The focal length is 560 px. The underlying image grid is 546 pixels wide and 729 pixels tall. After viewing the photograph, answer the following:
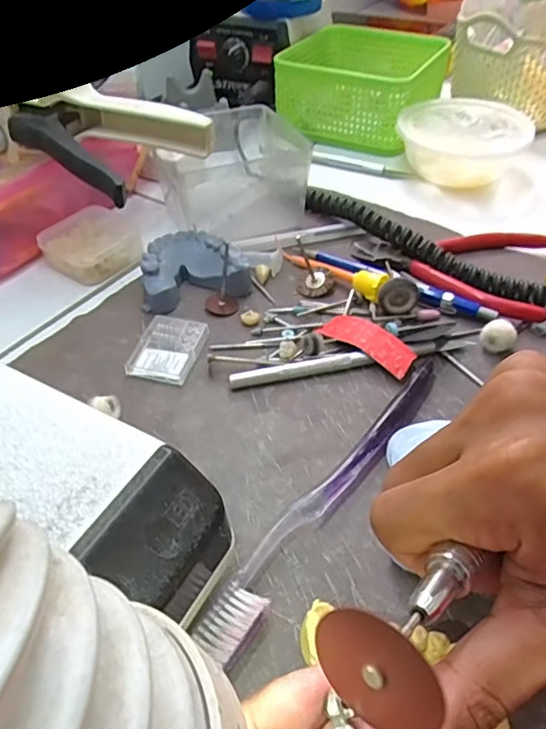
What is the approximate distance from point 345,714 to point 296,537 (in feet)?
0.357

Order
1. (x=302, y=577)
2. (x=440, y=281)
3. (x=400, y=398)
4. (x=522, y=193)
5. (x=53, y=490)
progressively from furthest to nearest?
(x=522, y=193) → (x=440, y=281) → (x=400, y=398) → (x=302, y=577) → (x=53, y=490)

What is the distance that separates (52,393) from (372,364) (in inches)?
6.62

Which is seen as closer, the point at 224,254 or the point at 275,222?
the point at 224,254

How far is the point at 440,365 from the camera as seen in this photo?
1.027 feet

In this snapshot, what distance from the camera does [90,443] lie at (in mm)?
192

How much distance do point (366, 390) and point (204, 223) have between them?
195 mm

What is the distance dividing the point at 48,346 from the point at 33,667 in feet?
0.942

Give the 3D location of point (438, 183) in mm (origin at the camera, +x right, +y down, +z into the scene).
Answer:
(132, -144, 446)

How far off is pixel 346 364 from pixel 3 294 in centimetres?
22.9

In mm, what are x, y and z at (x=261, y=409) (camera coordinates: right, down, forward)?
(-6, 23, 291)

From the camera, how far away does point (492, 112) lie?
0.460 meters

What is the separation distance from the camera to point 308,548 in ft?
0.776

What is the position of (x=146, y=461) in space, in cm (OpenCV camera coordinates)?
(-4.2, 3.2, 18.6)

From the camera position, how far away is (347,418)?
0.936ft

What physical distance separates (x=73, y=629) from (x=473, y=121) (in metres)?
0.482

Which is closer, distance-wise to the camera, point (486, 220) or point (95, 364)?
point (95, 364)

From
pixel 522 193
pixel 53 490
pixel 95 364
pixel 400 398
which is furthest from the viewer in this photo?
pixel 522 193

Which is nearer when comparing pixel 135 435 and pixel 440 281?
pixel 135 435

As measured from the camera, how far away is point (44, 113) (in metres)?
0.355

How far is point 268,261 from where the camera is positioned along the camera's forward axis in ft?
1.216

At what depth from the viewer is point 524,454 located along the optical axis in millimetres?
139

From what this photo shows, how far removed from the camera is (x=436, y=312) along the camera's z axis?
33.7 cm
